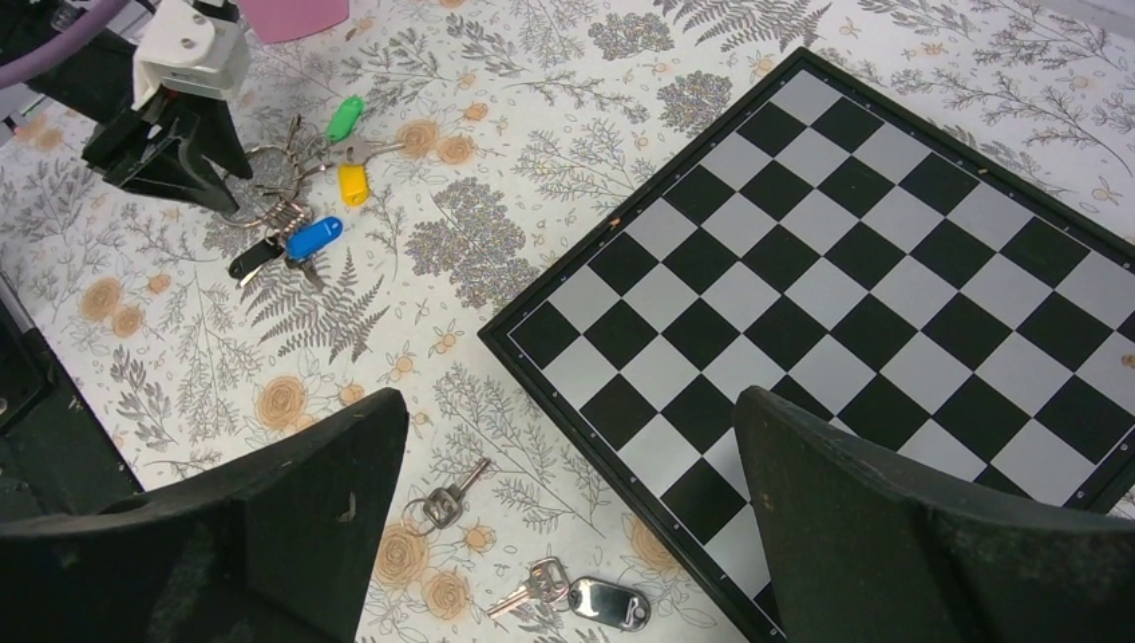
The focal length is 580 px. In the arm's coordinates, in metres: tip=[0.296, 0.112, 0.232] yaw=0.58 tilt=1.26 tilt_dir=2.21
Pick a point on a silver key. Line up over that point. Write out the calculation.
Silver key: at (545, 586)
Spot straight below the gripper: (639, 487)
Offset right in the picture ~ -0.060 m
Offset up in the picture ~ -0.054 m
Picture right, in the arm's axes = (cos(yaw), sin(yaw)) = (cos(0.58), sin(0.58)) = (0.836, 0.548)
Picture up, in the arm's axes = (-sin(yaw), cos(yaw)) = (-0.548, 0.836)
Move = offset right * picture right + offset up * picture up = -0.060 * (0.836, 0.548) + (-0.054) * (-0.548, 0.836) = (-0.021, -0.078) m
Target = tip + move = (0.296, 0.112) + (-0.021, -0.078) = (0.275, 0.034) m
Length of the move = sqrt((-0.021)**2 + (-0.078)**2) = 0.081 m
Lined up to begin with (within 0.02 m)? 0.081 >= 0.02, so no
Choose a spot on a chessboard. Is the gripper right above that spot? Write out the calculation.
Chessboard: at (833, 267)
Spot straight below the gripper: (639, 487)
Offset right in the picture ~ 0.127 m
Offset up in the picture ~ 0.131 m
Picture right, in the arm's axes = (cos(yaw), sin(yaw)) = (cos(0.58), sin(0.58)) = (0.836, 0.548)
Picture up, in the arm's axes = (-sin(yaw), cos(yaw)) = (-0.548, 0.836)
Move = offset right * picture right + offset up * picture up = 0.127 * (0.836, 0.548) + 0.131 * (-0.548, 0.836) = (0.034, 0.179) m
Target = tip + move = (0.296, 0.112) + (0.034, 0.179) = (0.330, 0.291) m
Length of the move = sqrt(0.034**2 + 0.179**2) = 0.182 m
Lined up (within 0.02 m)? 0.182 >= 0.02, so no
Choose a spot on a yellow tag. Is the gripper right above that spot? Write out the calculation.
Yellow tag: at (352, 174)
Spot straight below the gripper: (639, 487)
Offset right in the picture ~ -0.229 m
Offset up in the picture ~ 0.260 m
Picture right, in the arm's axes = (cos(yaw), sin(yaw)) = (cos(0.58), sin(0.58)) = (0.836, 0.548)
Picture up, in the arm's axes = (-sin(yaw), cos(yaw)) = (-0.548, 0.836)
Move = offset right * picture right + offset up * picture up = -0.229 * (0.836, 0.548) + 0.260 * (-0.548, 0.836) = (-0.334, 0.092) m
Target = tip + move = (0.296, 0.112) + (-0.334, 0.092) = (-0.038, 0.204) m
Length of the move = sqrt((-0.334)**2 + 0.092**2) = 0.346 m
Lined up (within 0.02 m)? 0.346 >= 0.02, so no
